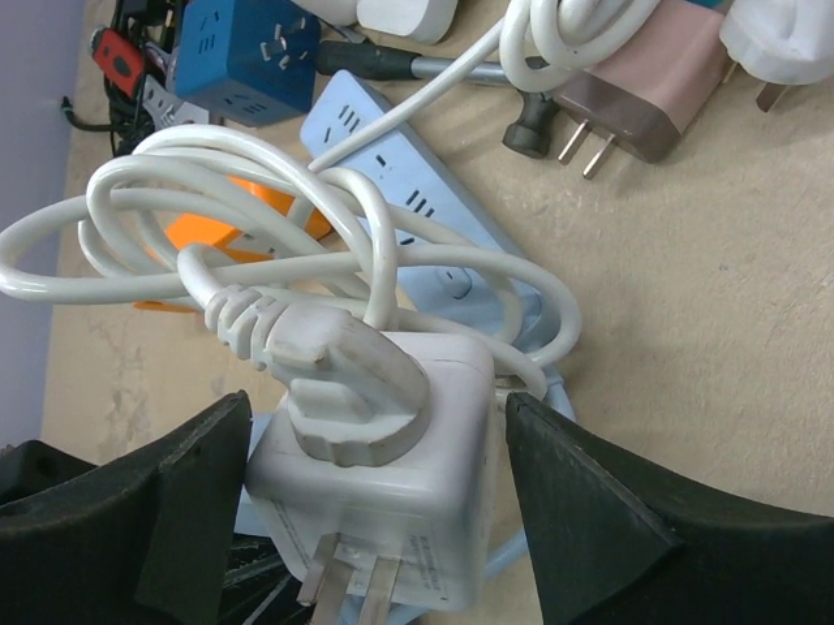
What's the distance from the claw tips to the white plug at pixel (789, 38)?
a: 250 mm
b: 151 mm
b: 151 mm
What's the z-distance of the white socket block at pixel (405, 508) from the camera?
a: 111 mm
b: 185 mm
c: 66 mm
a: 111 mm
The gripper needs to line up with the white socket block at pixel (405, 508); what side-to-side move does that take?
Right by 5 mm.
